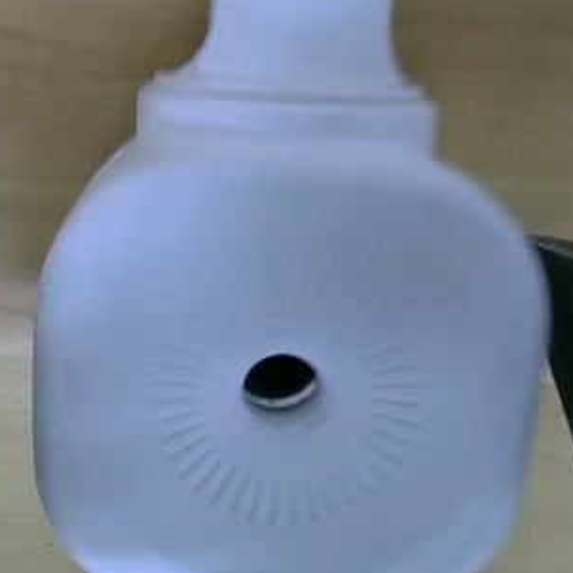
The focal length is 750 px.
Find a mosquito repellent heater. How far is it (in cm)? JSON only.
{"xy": [289, 348], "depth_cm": 8.0}
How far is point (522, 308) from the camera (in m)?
0.079
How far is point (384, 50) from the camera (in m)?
0.083
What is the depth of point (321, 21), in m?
0.081
